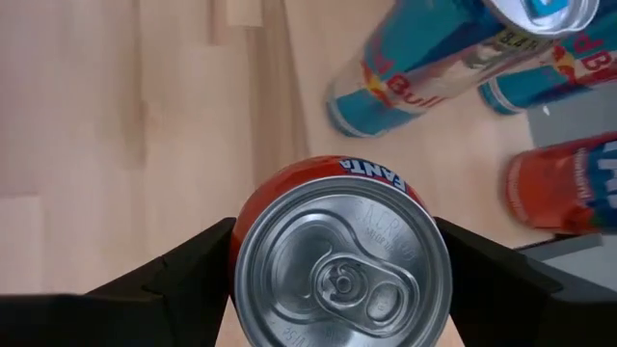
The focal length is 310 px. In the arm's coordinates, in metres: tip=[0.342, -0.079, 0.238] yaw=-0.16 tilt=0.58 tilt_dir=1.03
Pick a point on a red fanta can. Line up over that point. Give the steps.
Red fanta can: pixel (343, 260)
Going straight down, the gripper lands at: (336, 228)
Gap right in the picture ≈ -0.007 m, ignoring height (the point only appears right of the landing spot because of the viewpoint)
Gap up in the picture ≈ -0.008 m
Picture right, in the arm's axes = (cos(yaw), sin(yaw)) = (cos(-0.16), sin(-0.16)) = (0.987, -0.159)
Picture up, in the arm's axes = (-sin(yaw), cos(yaw)) = (0.159, 0.987)
Move = gap right × picture right + gap up × picture up = -0.007 × (0.987, -0.159) + (-0.008) × (0.159, 0.987) = (-0.008, -0.007) m
New position = tip + move = (0.342, -0.079) + (-0.008, -0.007) = (0.334, -0.086) m
Length of the move = √((-0.008)² + (-0.007)²) = 0.011 m
Lined up before moving (within 0.02 m)? 0.011 < 0.02, so yes
